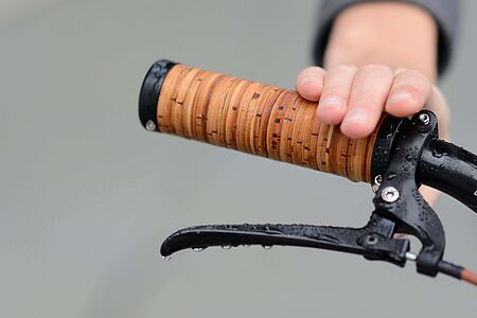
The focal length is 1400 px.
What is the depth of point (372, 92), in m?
0.679
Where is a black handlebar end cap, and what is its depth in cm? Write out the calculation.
Position in the image: (153, 93)
Endpoints: (144, 127), (161, 59)
Size in the image = √((161 − 144)² + (127 − 59)²) = 70 px
Real size ≈ 3.4 cm
Distance = focal length × real size / size in the image = 1400 × 3.4 / 70 = 68.0 cm
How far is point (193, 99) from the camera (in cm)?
68.1
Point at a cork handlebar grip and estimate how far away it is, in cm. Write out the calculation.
Position in the image: (251, 120)
Endpoints: (143, 86), (378, 160)
Size in the image = √((378 − 143)² + (160 − 86)²) = 246 px
Real size ≈ 12.0 cm
Distance = focal length × real size / size in the image = 1400 × 12.0 / 246 = 68.3 cm
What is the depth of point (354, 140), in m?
0.662
